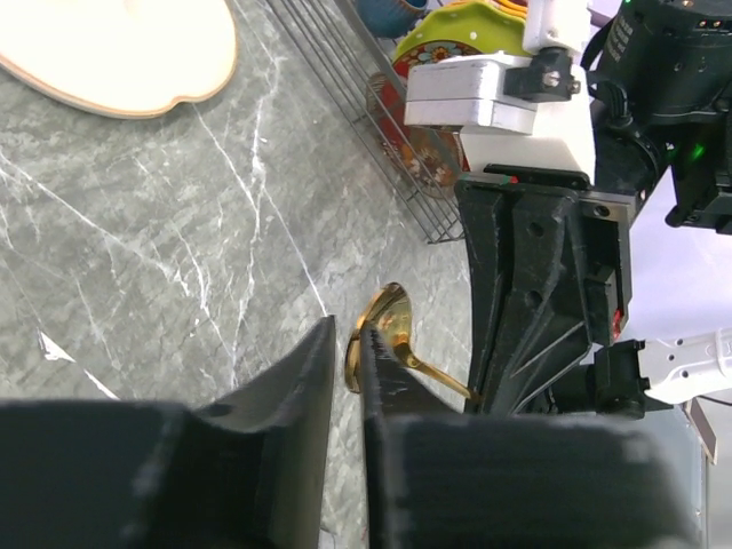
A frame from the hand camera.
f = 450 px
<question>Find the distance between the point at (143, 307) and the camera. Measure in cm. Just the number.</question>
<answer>33</answer>
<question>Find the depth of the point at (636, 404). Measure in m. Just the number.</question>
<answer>0.51</answer>
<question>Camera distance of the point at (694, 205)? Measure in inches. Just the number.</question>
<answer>9</answer>
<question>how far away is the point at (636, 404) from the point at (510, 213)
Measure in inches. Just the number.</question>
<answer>17</answer>
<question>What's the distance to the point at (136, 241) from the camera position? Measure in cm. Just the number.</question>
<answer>34</answer>
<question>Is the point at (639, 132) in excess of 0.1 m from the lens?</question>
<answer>yes</answer>
